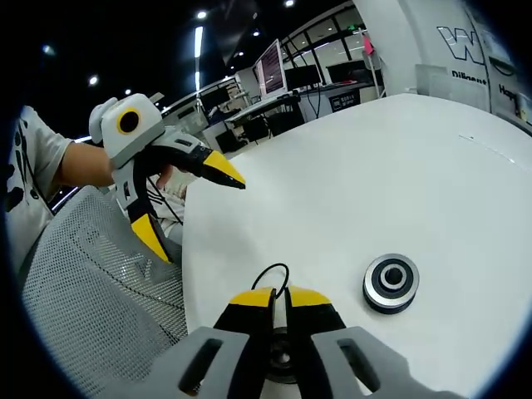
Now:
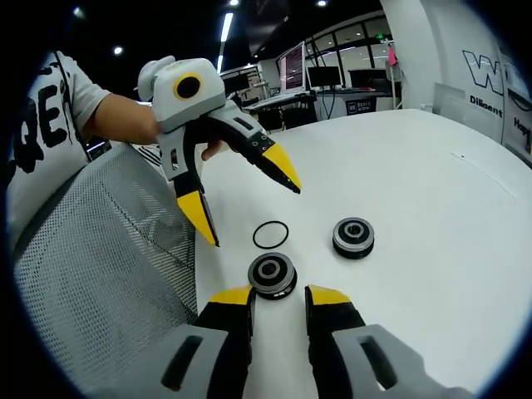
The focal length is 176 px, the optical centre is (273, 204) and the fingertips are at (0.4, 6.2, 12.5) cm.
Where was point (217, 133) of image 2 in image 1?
[164, 159]
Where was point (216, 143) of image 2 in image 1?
[166, 169]
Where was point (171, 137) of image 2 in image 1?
[123, 171]
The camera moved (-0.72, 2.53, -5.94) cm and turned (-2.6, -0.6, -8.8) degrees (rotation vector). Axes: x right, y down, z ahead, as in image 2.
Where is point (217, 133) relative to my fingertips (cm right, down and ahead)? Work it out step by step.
In image 1: (164, 159)
Lens distortion: too large to triangulate
Depth by eye ≈ 17.5 cm
Right of the camera ≈ -6.1 cm
Down from the camera ≈ -7.7 cm
Offset = (right, down, depth) − fingertips = (-6.1, -7.7, 17.5) − (0.4, 6.2, 12.5) = (-6.5, -13.9, 5.0) cm
Is that point where the fingertips would close? no
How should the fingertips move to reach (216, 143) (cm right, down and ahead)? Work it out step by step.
In image 1: (166, 169)
Lens distortion: too large to triangulate
Depth by eye ≈ 20.2 cm
Right of the camera ≈ -7.1 cm
Down from the camera ≈ -7.6 cm
Offset = (right, down, depth) − fingertips = (-7.1, -7.6, 20.2) − (0.4, 6.2, 12.5) = (-7.5, -13.8, 7.7) cm
Is that point where the fingertips would close? no
